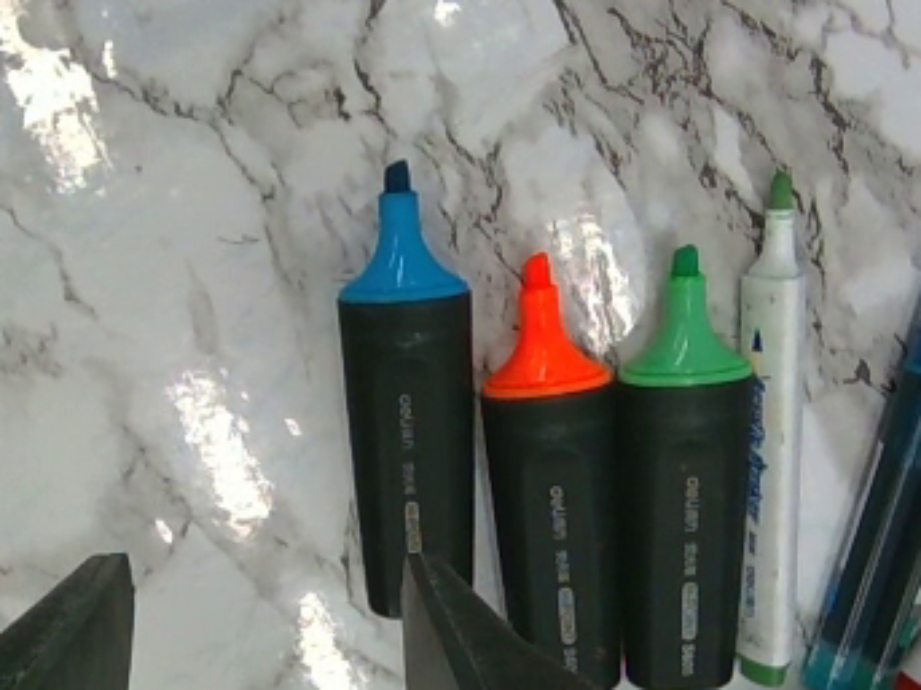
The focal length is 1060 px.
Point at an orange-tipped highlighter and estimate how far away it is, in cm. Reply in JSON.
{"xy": [549, 396], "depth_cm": 21.4}
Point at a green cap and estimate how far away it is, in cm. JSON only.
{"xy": [686, 355], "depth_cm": 21.1}
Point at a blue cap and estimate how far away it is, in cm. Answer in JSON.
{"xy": [404, 272], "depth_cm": 21.1}
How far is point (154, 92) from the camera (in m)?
0.220
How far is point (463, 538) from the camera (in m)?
0.230
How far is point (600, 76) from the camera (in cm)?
21.1
